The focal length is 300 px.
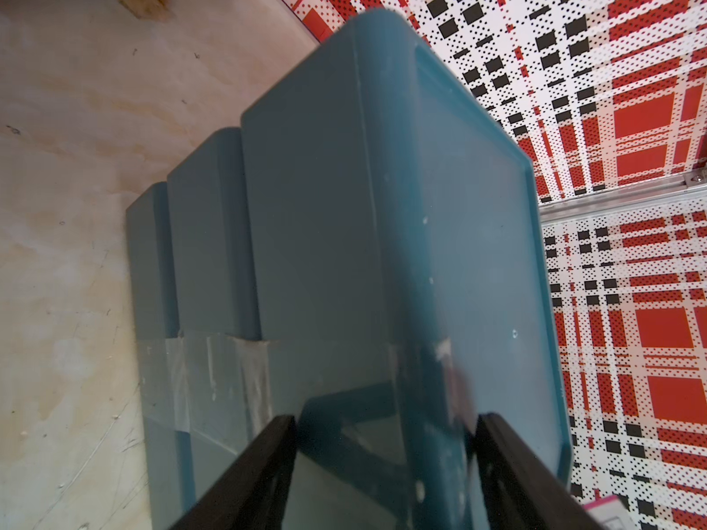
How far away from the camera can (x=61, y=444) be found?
18.7 cm

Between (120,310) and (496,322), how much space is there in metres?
0.233

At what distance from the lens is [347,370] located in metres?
0.085

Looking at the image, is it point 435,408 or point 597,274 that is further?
point 597,274

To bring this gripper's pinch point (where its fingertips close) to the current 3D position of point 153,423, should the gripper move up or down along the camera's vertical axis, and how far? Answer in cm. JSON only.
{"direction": "down", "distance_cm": 4.4}

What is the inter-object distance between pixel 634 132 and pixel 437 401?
637 millimetres

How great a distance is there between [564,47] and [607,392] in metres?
0.569

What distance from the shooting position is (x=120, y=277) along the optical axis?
0.702 feet

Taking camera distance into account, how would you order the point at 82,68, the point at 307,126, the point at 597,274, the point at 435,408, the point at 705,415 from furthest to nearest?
the point at 597,274 → the point at 705,415 → the point at 82,68 → the point at 307,126 → the point at 435,408

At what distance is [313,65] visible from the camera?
3.62 inches

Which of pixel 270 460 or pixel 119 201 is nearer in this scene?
pixel 270 460

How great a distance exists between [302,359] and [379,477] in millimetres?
39

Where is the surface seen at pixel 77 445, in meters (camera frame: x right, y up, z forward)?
(-0.160, -0.099, 0.192)

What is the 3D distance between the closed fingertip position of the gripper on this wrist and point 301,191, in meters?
0.076

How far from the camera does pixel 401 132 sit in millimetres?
79

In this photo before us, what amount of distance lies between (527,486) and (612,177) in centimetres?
72.5

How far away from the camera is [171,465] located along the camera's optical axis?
184 mm

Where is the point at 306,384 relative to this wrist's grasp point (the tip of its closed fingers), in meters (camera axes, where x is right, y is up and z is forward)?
(-0.024, 0.014, 0.002)

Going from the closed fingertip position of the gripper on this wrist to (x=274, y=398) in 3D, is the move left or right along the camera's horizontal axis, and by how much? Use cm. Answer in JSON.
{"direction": "left", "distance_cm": 3.7}

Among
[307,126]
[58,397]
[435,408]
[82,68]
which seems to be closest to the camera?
[435,408]

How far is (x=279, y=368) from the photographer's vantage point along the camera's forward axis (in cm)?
10.7

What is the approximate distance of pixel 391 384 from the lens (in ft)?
0.245

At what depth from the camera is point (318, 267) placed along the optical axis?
9.2cm

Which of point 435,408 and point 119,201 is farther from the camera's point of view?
point 119,201

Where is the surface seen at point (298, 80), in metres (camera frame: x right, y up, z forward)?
(-0.017, 0.055, 0.097)

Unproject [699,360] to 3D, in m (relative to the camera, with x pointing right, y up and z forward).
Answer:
(0.598, -0.154, 0.458)

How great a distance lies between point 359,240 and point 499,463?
0.065 m
